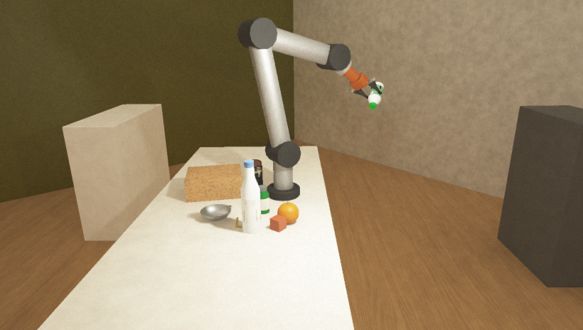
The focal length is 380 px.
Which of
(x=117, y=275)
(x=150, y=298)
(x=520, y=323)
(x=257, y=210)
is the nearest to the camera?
(x=150, y=298)

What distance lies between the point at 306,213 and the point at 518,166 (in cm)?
165.6

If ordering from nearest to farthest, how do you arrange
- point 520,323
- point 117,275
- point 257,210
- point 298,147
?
point 117,275, point 257,210, point 298,147, point 520,323

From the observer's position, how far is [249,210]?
1173 mm

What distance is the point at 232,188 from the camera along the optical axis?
1.452 meters

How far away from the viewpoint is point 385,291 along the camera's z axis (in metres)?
2.057

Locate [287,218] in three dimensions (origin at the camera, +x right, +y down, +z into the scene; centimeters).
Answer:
(-1.3, 17.3, 123.2)

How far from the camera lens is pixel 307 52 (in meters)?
1.368

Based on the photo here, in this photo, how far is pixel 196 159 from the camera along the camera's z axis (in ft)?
6.433

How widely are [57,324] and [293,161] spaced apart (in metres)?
0.862

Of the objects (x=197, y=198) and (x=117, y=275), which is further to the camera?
(x=197, y=198)

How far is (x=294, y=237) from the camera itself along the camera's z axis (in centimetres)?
117.2

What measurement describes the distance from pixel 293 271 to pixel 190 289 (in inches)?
10.30

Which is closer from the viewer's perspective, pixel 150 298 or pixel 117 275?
pixel 150 298

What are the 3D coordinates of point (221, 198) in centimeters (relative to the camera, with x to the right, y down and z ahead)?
(-26.8, 12.6, 145.6)

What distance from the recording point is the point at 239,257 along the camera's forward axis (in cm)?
107.1

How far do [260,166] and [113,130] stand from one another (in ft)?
4.288

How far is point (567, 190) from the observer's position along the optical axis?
1907 mm

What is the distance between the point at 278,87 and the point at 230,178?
38.7 centimetres

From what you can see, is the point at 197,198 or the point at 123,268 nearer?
the point at 123,268

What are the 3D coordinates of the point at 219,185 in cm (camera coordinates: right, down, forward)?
(-27.3, 7.9, 144.0)

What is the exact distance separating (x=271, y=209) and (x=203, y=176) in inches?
12.14

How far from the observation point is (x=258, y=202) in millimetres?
1180
